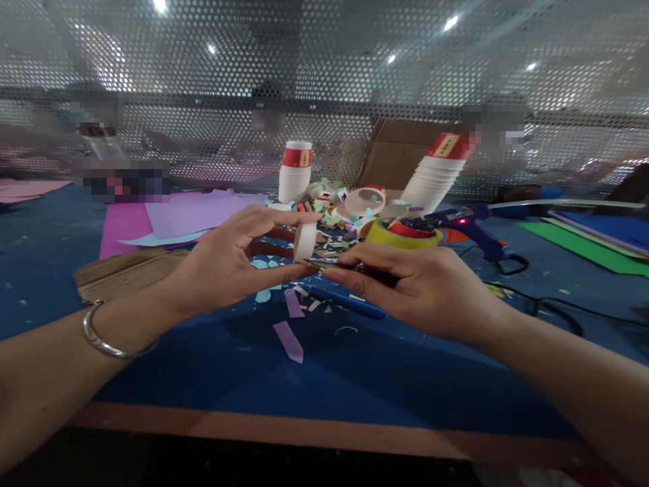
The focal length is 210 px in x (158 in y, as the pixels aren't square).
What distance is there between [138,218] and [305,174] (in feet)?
1.209

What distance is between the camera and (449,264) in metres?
0.157

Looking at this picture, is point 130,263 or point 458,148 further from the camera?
point 458,148

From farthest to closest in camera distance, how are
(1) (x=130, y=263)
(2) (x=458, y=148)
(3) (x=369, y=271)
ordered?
1. (2) (x=458, y=148)
2. (1) (x=130, y=263)
3. (3) (x=369, y=271)

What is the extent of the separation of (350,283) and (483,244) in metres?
0.246

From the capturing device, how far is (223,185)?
22.34 inches

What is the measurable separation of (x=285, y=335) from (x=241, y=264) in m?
0.119

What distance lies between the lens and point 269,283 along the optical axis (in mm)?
164

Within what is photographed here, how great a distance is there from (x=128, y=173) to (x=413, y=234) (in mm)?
613

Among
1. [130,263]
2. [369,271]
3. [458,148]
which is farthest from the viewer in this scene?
[458,148]

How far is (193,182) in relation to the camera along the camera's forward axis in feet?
1.820

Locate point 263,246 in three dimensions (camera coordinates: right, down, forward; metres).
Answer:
(-0.063, 0.004, 0.212)

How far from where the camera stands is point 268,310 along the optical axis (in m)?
0.236

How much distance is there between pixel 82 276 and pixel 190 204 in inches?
10.91

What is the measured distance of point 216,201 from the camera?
1.519 ft

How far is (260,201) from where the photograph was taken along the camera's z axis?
48.8cm

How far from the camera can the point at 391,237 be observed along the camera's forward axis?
1.109 ft

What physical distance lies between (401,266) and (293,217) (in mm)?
93

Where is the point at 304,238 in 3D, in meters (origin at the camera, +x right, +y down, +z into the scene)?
(-0.017, -0.005, 0.176)

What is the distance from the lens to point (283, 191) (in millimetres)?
497

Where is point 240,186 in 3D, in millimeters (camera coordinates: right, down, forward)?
(-241, -214, 572)

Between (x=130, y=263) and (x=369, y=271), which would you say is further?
(x=130, y=263)
